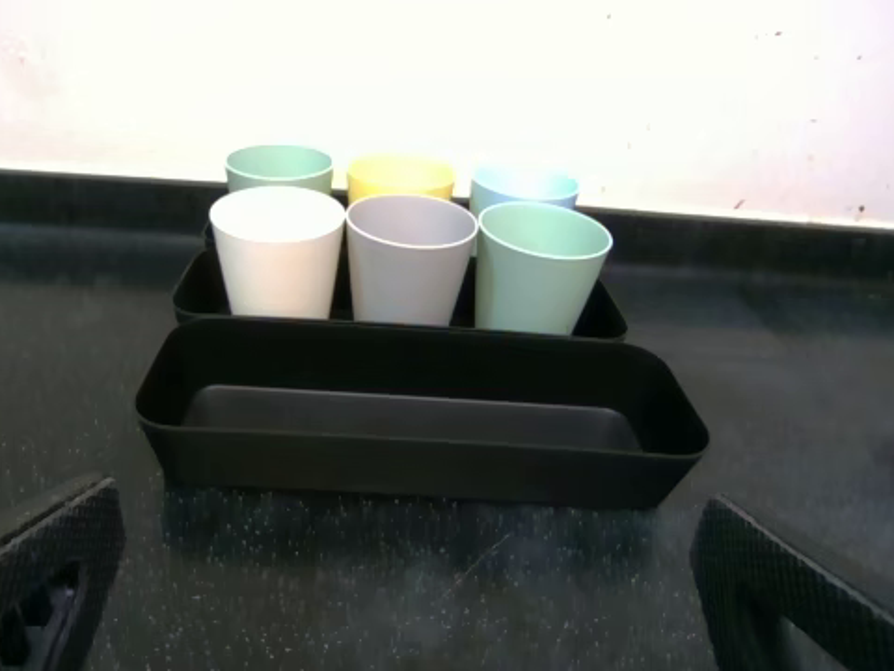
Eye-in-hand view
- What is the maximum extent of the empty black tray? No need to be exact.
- ~26 cm
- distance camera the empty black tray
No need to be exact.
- ~33 cm
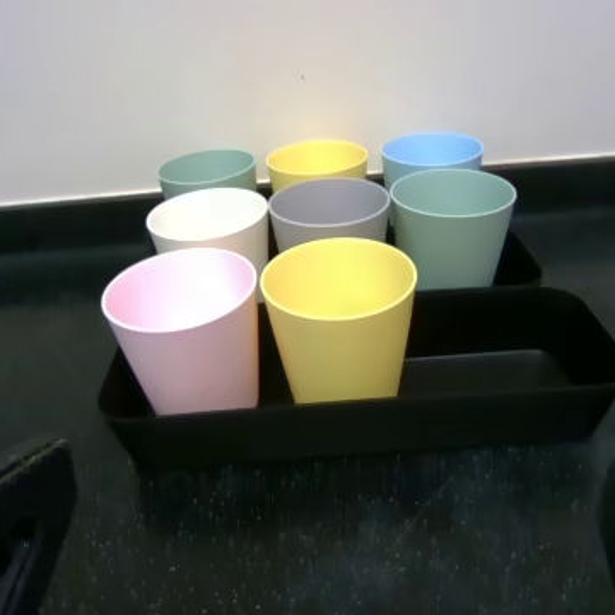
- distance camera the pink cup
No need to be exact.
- ~24 cm
